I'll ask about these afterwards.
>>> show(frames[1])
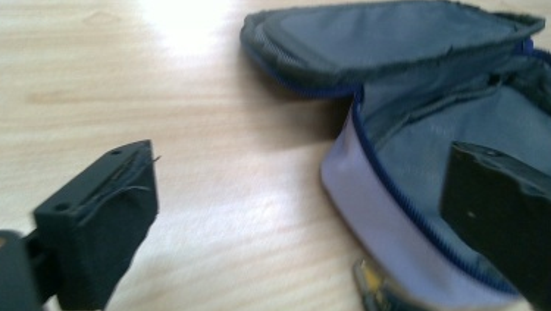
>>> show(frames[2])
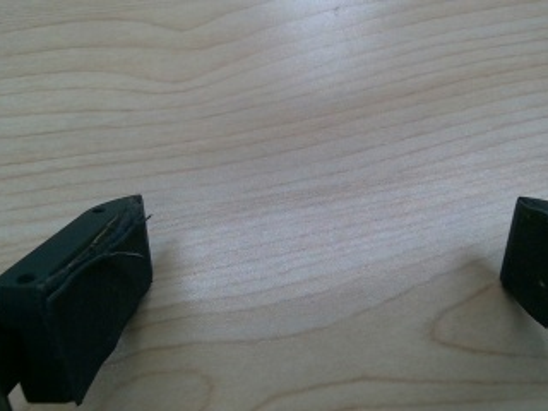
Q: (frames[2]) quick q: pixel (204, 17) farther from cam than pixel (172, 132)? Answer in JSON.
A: {"estimate": true}
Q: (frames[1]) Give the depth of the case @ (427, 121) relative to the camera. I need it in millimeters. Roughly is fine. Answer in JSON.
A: {"estimate_mm": 225}
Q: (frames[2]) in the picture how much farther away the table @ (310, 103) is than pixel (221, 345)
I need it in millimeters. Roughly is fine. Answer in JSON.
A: {"estimate_mm": 30}
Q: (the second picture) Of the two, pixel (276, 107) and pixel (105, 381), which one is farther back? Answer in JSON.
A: {"estimate": "pixel (276, 107)"}
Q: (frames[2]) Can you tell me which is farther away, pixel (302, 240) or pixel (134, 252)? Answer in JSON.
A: {"estimate": "pixel (302, 240)"}
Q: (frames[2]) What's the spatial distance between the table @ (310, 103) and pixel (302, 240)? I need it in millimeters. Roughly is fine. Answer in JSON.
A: {"estimate_mm": 47}
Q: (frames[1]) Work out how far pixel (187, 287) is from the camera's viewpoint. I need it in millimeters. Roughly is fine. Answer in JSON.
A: {"estimate_mm": 137}
